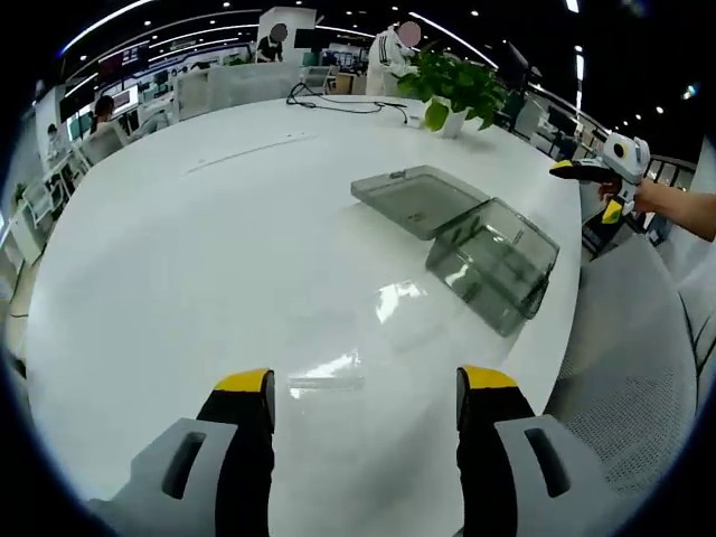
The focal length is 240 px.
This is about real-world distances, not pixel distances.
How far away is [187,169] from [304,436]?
1.466 feet

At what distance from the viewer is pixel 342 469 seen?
4.17 inches

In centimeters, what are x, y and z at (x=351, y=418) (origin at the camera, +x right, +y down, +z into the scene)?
(-0.8, 9.9, 13.0)

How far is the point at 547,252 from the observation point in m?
0.235

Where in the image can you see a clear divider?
[326, 374]

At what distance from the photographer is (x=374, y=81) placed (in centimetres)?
124.7

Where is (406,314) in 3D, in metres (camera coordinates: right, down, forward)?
(0.036, 0.040, 0.190)

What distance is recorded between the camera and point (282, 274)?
0.199 metres

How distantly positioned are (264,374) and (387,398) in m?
0.088

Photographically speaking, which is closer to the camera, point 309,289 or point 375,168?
point 309,289

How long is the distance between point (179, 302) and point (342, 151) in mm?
364

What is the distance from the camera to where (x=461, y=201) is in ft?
0.927

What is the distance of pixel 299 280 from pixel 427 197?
18.4cm

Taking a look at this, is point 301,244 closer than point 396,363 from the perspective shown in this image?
No

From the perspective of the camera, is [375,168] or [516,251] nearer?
[516,251]

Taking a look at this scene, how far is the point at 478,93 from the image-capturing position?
1.543 feet

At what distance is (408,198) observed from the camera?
10.40 inches

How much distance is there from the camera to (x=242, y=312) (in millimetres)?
168
